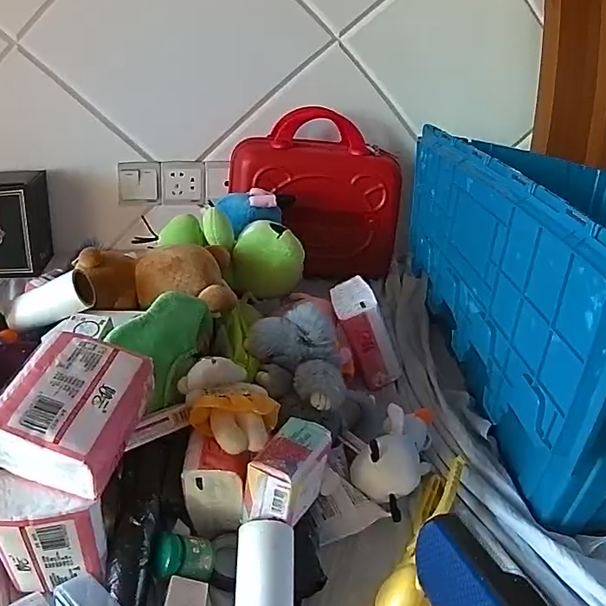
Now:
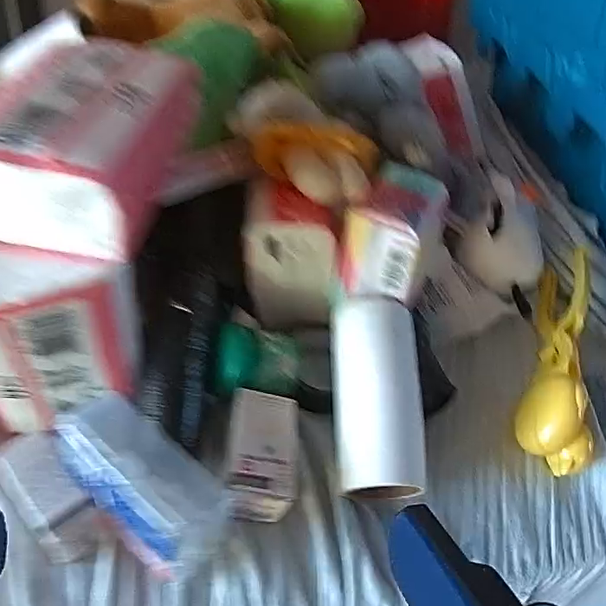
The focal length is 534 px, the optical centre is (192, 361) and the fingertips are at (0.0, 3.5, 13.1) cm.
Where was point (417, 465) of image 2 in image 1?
out of view
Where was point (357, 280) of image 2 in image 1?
[254, 506]
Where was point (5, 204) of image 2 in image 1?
[26, 462]
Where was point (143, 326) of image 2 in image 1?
[107, 536]
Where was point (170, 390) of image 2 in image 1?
[125, 575]
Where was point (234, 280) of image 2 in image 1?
[177, 500]
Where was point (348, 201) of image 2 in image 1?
[251, 453]
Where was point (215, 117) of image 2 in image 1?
[167, 386]
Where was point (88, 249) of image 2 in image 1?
[74, 491]
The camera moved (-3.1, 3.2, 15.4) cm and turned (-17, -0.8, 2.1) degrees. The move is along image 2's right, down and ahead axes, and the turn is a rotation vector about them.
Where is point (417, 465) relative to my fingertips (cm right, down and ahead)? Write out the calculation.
Same point in image 1: out of view, so can't triangulate
Depth ≈ 24.5 cm
Right of the camera ≈ 11.2 cm
Down from the camera ≈ 5.2 cm
From the fingertips = (right, down, depth) - fingertips = (11.2, 5.2, 24.5) - (0.0, 3.5, 13.1) = (11.2, 1.7, 11.4) cm
Between the fingers? no
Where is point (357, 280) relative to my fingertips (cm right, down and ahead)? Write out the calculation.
Same point in image 1: (254, 506)
Lens distortion: small
Without the rotation = (254, 506) rotated by (17, 0.8, -2.1) degrees = (262, 342)
Disparity in x = 262 - 357 = -95 px
Pixels from centre = 262 - 192 = 70 px
Depth = (focal length * move right - pixels from centre * move ahead) / disparity = (534 * (-3.1) - 70 * 15.4) / (-95) = (-1655.4 - 1078) / (-95) = -2733.4 / (-95) = 28.8 cm
Right of the camera ≈ 9.3 cm
Down from the camera ≈ -4.6 cm
From the fingertips = (right, down, depth) - fingertips = (9.3, -4.6, 28.8) - (0.0, 3.5, 13.1) = (9.3, -8.1, 15.7) cm
Between the fingers? no
